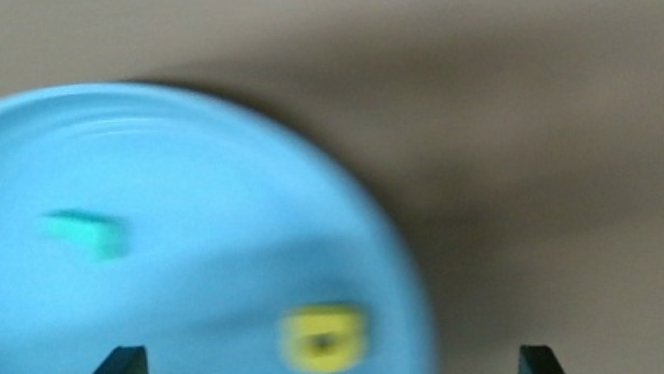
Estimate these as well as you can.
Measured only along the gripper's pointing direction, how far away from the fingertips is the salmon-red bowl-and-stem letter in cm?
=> There isn't a salmon-red bowl-and-stem letter in this view.
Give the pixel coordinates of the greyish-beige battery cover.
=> No greyish-beige battery cover in view, so I can't say.
Can you tell me the distance from the gripper's fingers to the teal letter in cm?
=> Around 11 cm.
